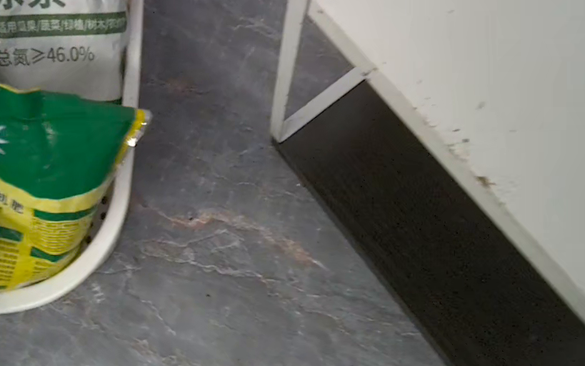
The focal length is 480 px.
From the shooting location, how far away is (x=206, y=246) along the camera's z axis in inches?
14.36

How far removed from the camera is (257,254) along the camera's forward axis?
0.37 m

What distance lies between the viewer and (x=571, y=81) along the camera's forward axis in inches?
9.08

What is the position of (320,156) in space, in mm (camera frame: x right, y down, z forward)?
(18, -18, 388)

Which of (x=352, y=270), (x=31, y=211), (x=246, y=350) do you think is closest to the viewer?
(x=31, y=211)

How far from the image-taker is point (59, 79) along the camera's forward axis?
25.9 centimetres

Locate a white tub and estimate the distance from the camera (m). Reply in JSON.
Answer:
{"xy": [32, 297], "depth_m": 0.254}

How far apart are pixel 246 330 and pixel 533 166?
0.21m

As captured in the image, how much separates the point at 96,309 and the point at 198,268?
3.26 inches

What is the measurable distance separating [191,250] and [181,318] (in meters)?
0.05

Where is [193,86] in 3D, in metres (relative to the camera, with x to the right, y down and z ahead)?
(-0.087, -0.076, 0.405)

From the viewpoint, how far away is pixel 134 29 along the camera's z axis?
12.38 inches

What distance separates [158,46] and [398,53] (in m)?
0.26

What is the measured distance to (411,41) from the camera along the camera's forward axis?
0.23m

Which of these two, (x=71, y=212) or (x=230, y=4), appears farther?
(x=230, y=4)

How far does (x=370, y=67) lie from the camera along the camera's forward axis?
0.738 feet

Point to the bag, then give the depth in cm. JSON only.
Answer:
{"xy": [19, 181], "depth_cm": 21.1}

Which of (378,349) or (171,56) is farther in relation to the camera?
(171,56)

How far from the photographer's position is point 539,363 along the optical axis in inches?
14.24
